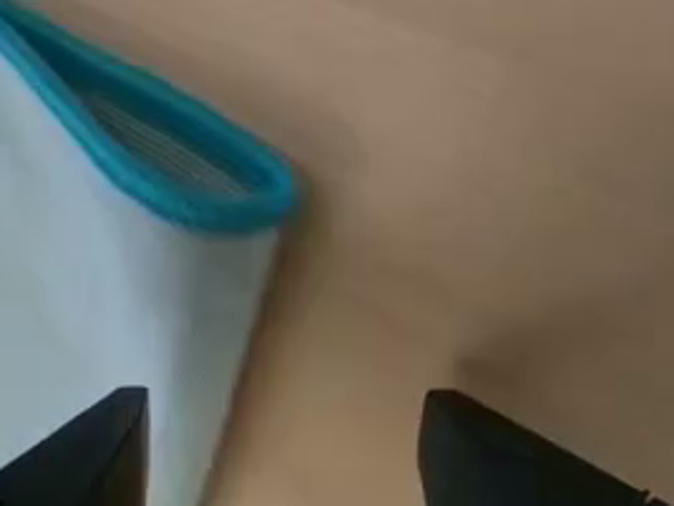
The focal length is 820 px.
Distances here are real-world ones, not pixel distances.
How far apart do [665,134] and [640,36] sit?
0.035 feet

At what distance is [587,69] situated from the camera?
3.66 inches

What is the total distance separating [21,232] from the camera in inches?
5.75

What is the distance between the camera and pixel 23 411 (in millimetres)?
166

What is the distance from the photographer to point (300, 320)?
4.84 inches

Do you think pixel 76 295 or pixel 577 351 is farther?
pixel 76 295

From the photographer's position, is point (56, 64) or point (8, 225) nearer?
point (56, 64)

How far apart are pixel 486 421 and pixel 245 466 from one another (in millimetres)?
60

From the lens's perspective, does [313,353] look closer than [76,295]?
Yes

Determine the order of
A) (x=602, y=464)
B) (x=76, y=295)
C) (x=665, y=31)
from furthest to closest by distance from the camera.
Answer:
(x=76, y=295)
(x=602, y=464)
(x=665, y=31)

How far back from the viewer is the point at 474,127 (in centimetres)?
10.1

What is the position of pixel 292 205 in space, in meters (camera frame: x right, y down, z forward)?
(-0.007, -0.007, 0.114)

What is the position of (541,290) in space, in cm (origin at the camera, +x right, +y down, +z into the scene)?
(2.4, 0.5, 10.4)

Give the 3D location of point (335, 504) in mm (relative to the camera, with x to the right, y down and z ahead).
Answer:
(-1, 41, 133)

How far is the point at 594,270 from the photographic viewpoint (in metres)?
0.100

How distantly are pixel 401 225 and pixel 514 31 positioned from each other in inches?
1.10

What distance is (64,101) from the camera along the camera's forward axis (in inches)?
4.86

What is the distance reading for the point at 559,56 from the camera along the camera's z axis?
9.4 cm

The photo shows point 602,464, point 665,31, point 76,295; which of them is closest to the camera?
point 665,31

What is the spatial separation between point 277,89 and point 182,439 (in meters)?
0.068

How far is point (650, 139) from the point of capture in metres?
0.093

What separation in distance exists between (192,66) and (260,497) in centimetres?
7.4
